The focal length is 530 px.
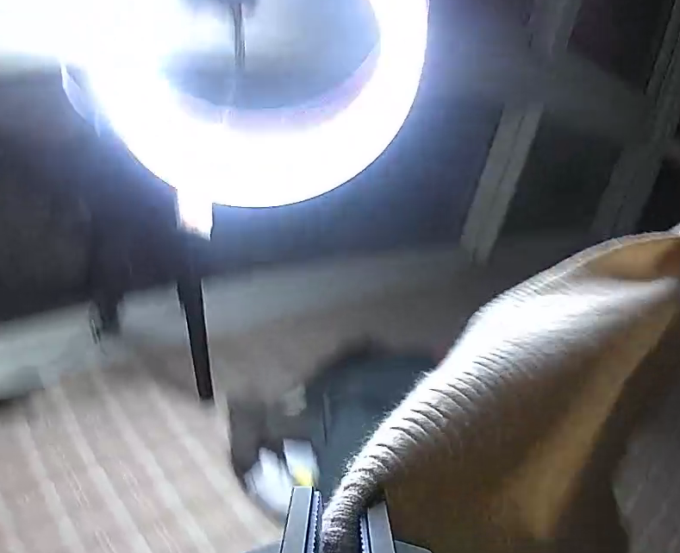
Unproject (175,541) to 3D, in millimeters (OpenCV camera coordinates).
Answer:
(-129, 201, 360)

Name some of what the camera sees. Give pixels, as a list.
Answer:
- ring light [261,29]

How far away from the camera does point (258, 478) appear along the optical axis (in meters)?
0.429

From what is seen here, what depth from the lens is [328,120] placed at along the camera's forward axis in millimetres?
418

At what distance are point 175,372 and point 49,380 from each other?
137 millimetres

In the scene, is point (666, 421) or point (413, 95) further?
point (666, 421)

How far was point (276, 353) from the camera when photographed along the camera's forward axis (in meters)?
0.601

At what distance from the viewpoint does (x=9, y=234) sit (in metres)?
0.456

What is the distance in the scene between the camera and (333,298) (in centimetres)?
73.0

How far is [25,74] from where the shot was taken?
0.381 meters

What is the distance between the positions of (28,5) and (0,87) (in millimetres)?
91

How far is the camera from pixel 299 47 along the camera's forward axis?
44.6 centimetres

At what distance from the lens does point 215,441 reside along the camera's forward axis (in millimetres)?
468

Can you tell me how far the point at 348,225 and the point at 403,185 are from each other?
11.5 cm

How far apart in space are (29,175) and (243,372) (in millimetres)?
306

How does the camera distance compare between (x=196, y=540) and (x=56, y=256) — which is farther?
(x=56, y=256)

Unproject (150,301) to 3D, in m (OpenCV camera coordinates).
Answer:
(-0.226, 0.025, 0.607)

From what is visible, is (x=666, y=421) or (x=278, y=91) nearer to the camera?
(x=278, y=91)
